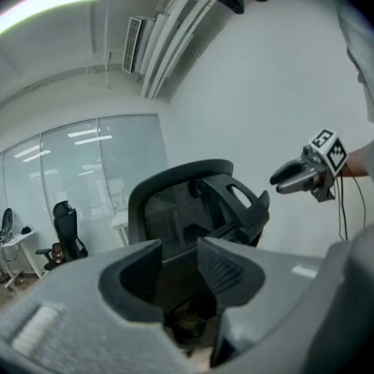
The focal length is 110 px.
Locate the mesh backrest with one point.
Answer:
[185,208]

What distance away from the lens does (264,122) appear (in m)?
0.715

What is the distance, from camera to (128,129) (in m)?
1.506

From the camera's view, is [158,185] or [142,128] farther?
[142,128]

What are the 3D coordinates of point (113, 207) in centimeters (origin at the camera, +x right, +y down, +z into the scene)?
(-110.4, 31.8, 142.6)

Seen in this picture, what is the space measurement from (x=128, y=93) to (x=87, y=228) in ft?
7.790

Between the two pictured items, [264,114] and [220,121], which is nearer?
[264,114]

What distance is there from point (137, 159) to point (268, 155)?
1.665m

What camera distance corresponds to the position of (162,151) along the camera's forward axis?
5.922 feet

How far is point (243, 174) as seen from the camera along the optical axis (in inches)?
39.96

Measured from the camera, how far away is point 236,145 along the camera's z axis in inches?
39.28

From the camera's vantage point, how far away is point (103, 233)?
134.8cm

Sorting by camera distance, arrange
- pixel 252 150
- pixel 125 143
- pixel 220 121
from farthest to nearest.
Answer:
pixel 125 143 > pixel 220 121 > pixel 252 150

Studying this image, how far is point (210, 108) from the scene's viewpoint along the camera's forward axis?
111.7 cm

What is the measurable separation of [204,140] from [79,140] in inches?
71.76

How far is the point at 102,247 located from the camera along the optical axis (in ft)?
4.368

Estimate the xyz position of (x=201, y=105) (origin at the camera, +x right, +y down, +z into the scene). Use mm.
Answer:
(207, -1019, 1204)

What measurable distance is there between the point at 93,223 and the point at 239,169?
206.1 cm
